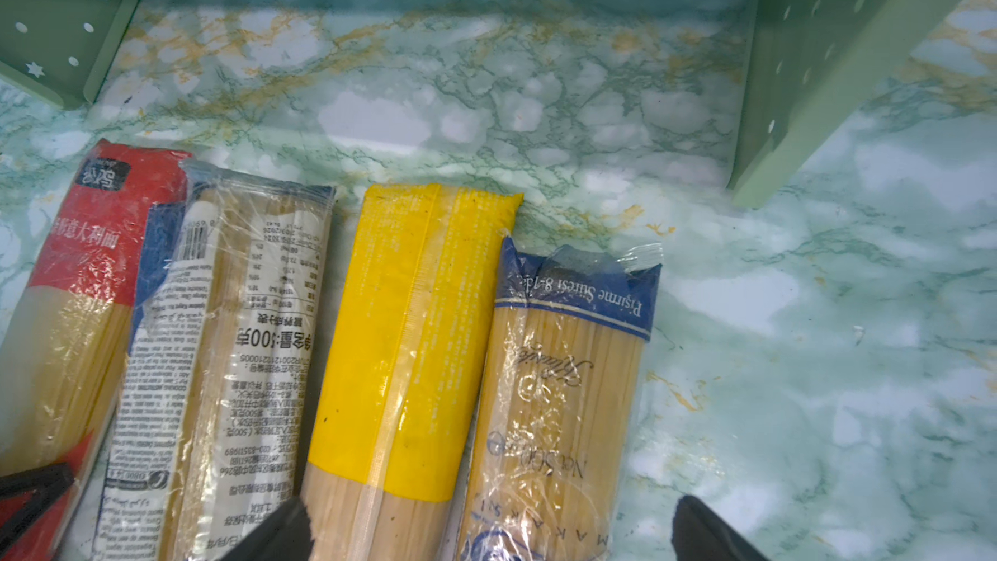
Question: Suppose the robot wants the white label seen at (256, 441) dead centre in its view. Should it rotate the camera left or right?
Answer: left

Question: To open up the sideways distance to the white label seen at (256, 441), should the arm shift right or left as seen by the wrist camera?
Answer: right

